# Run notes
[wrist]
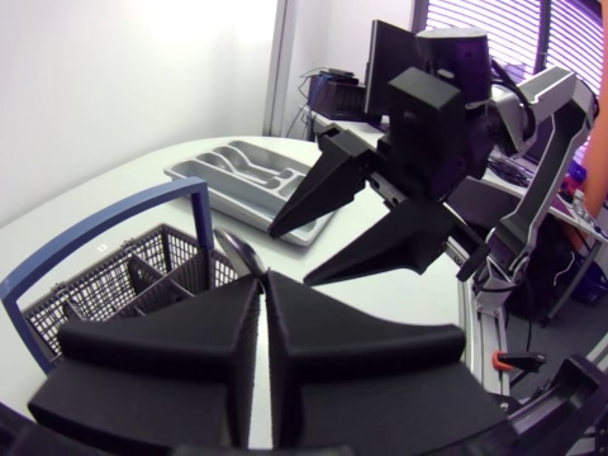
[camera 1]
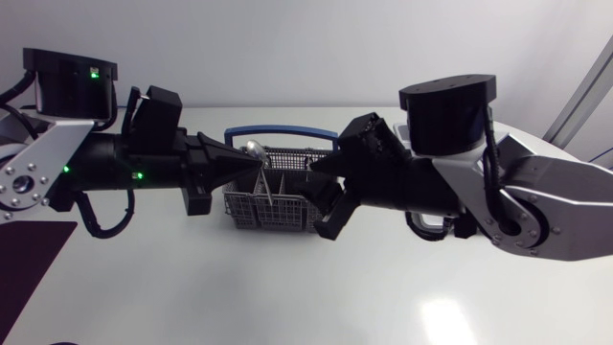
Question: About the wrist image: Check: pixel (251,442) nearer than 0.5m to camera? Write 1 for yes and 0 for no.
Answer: 1

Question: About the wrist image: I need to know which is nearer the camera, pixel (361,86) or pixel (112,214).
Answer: pixel (112,214)

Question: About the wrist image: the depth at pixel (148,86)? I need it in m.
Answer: 0.666m

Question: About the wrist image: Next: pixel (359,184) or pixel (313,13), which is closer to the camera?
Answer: pixel (359,184)

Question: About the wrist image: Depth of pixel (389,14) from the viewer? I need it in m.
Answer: 1.676m

